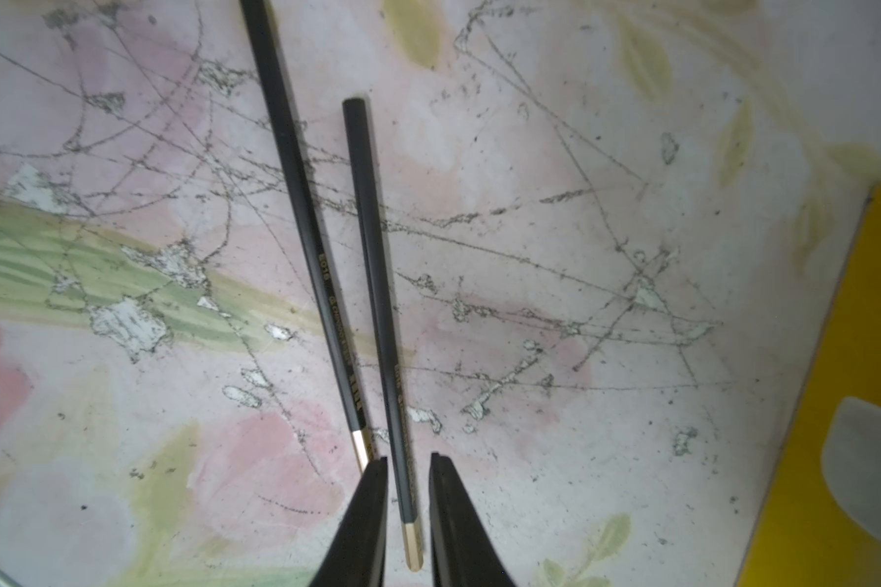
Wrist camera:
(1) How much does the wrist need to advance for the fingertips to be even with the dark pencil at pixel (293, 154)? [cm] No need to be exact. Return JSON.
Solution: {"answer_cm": 5}
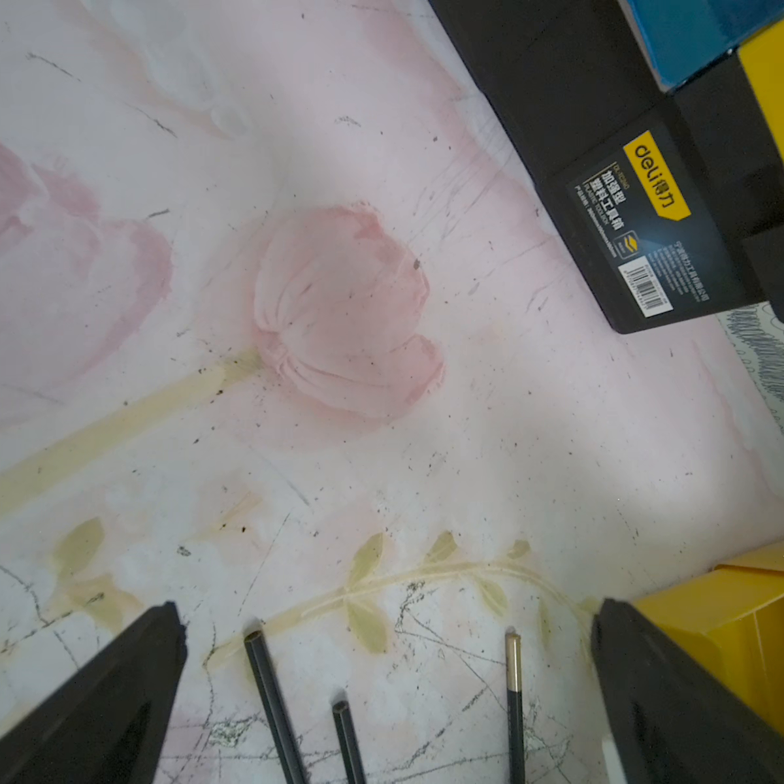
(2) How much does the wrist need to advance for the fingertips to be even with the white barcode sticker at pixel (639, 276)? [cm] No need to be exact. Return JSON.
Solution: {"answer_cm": 24}
